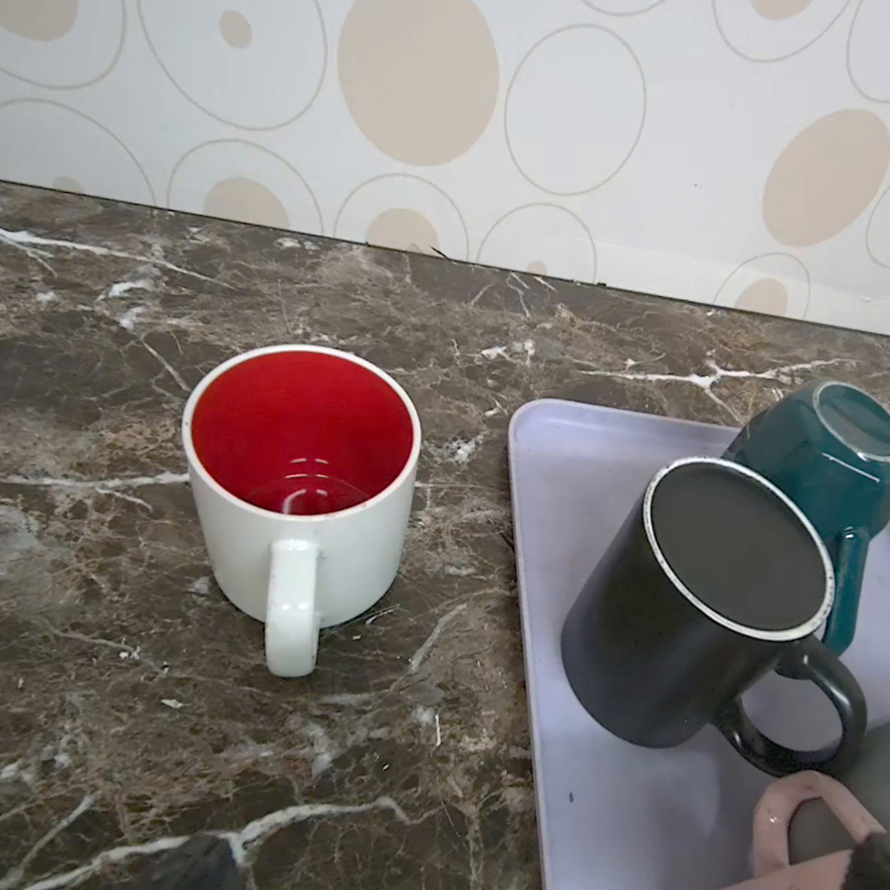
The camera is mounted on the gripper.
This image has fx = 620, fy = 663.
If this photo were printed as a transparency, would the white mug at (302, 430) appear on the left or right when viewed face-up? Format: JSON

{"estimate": "left"}

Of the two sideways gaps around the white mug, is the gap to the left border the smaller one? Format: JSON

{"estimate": "yes"}

